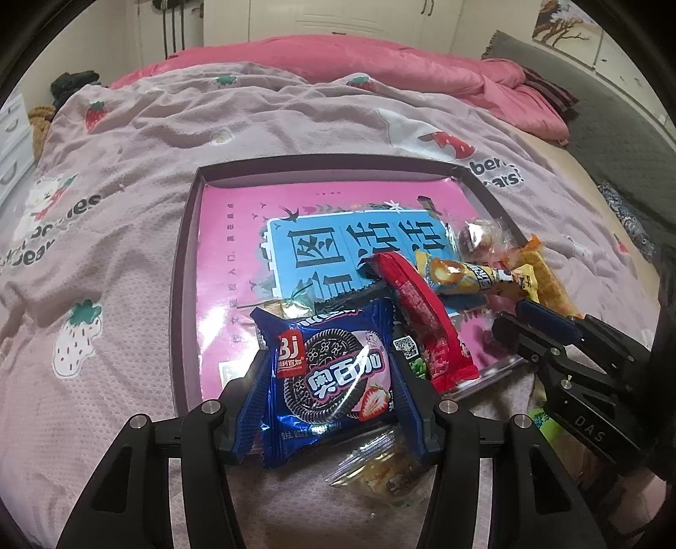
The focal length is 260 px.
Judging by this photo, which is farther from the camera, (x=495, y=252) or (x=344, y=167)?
(x=344, y=167)

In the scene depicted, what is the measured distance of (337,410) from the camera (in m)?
0.097

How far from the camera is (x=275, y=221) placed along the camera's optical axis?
211 mm

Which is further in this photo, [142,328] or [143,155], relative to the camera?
[143,155]

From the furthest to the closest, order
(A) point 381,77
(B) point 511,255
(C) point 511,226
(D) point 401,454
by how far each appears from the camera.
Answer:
(A) point 381,77 → (C) point 511,226 → (B) point 511,255 → (D) point 401,454

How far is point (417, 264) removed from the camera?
0.187 metres

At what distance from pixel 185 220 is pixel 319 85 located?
0.416 m

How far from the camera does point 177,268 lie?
14.2cm

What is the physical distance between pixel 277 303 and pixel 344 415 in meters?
0.091

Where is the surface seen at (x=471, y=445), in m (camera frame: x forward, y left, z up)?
(0.057, -0.040, -0.045)

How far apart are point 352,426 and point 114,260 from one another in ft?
0.694

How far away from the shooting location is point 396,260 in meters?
0.172

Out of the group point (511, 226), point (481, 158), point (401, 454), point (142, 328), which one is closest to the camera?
point (401, 454)

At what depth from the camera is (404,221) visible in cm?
23.3

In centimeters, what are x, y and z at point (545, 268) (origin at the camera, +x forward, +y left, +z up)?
(17.4, -18.9, 1.8)

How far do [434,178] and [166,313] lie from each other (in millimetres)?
305

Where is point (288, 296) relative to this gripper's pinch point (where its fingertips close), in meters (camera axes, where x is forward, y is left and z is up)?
(0.045, 0.030, 0.030)

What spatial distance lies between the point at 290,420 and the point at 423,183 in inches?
11.04

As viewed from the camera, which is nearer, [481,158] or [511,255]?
[511,255]

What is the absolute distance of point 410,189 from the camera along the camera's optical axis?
0.265 metres

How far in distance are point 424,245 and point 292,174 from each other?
0.142 metres

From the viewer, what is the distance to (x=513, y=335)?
138 mm

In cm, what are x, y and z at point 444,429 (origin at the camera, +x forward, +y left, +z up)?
(6.9, -3.6, -4.5)

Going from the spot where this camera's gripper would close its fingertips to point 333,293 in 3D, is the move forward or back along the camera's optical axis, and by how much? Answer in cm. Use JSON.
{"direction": "forward", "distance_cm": 5.0}

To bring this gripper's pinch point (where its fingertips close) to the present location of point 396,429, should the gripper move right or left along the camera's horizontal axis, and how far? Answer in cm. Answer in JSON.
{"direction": "right", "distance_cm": 2.9}

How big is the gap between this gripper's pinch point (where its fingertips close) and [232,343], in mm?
65

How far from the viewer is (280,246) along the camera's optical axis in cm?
19.8
